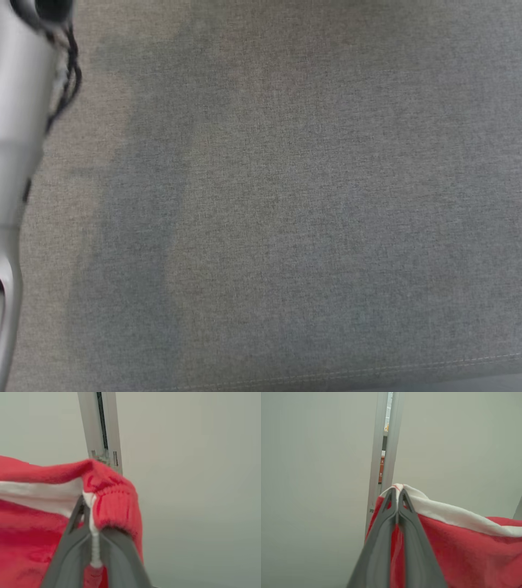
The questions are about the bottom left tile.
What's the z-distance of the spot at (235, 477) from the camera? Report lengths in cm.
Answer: 46.4
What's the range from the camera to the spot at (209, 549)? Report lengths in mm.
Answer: 559
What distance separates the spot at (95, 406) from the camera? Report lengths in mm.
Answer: 454
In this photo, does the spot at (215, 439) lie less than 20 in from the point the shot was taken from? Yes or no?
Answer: yes
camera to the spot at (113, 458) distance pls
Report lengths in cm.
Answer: 49.9
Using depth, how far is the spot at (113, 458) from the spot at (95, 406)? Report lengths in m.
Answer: 0.116
